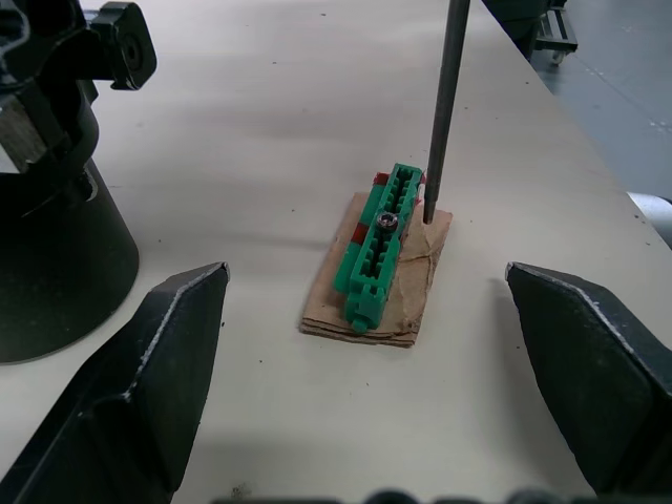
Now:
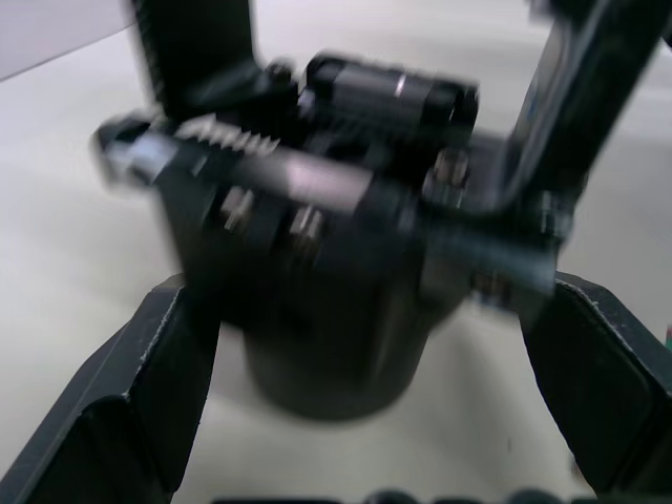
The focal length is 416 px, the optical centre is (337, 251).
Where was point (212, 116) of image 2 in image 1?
out of view
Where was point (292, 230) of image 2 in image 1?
out of view
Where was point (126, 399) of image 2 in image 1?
on the gripper
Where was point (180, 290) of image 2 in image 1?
on the gripper
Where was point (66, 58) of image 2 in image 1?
out of view
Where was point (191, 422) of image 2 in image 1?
on the gripper
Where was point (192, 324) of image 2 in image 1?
on the gripper
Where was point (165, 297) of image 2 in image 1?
on the gripper
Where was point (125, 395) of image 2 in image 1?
on the gripper
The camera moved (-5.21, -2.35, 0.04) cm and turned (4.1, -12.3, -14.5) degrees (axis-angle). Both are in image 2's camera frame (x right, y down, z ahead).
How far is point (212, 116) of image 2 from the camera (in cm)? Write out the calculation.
Same point in image 1: out of view, so can't triangulate
Estimated depth ~ 8.2 cm
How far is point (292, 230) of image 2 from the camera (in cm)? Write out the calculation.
Same point in image 1: out of view, so can't triangulate
Estimated depth ~ 6.1 cm
